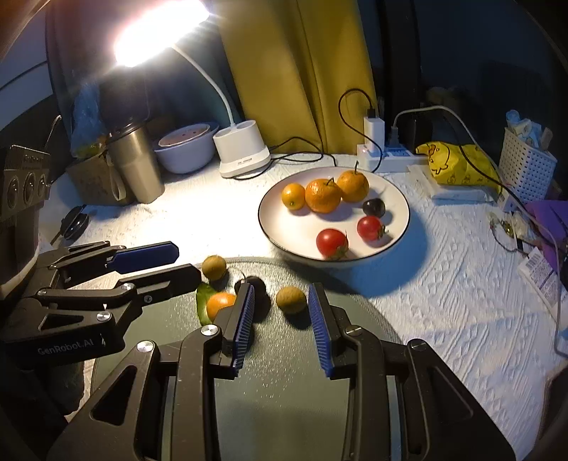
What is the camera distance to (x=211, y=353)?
69 millimetres

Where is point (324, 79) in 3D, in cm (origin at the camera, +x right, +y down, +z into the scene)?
(7.3, -26.5, 30.6)

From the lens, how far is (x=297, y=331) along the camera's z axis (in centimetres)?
16.9

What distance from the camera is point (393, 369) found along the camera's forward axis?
2.37 inches

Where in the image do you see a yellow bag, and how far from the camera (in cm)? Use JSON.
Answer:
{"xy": [458, 162], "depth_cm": 22.0}

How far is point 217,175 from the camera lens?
41.4cm

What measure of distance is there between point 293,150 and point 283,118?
78 millimetres

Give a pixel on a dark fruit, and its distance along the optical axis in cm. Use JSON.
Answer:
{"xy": [373, 207], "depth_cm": 23.6}

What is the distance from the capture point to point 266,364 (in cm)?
15.0

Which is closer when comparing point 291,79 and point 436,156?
point 436,156

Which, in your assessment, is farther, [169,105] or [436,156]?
[169,105]

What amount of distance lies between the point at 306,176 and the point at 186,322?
246mm

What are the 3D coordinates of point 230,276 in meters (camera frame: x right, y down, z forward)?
(-0.054, 0.047, 0.223)

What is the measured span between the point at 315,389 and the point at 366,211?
0.197 m

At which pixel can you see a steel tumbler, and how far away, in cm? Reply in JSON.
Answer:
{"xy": [137, 165], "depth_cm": 31.7}

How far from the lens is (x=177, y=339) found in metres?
0.172

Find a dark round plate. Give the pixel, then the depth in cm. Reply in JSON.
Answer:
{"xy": [284, 357], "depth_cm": 15.3}

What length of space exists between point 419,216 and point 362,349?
24.0 centimetres

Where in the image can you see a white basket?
(529, 166)

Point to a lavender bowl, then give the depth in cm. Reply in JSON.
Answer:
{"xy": [186, 152], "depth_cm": 37.9}

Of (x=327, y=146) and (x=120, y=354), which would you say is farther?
(x=327, y=146)

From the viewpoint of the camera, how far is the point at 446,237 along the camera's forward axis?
0.691ft

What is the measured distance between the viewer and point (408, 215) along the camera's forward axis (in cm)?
20.8
